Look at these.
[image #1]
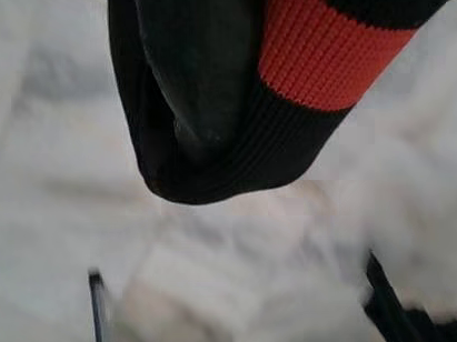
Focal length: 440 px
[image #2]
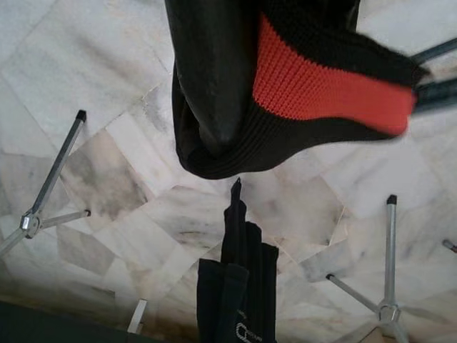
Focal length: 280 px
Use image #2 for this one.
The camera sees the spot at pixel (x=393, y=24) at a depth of 69.3 centimeters.
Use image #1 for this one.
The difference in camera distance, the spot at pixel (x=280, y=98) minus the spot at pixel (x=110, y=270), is -82.9 centimeters.
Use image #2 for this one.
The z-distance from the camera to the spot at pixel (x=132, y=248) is 123.4 centimeters.
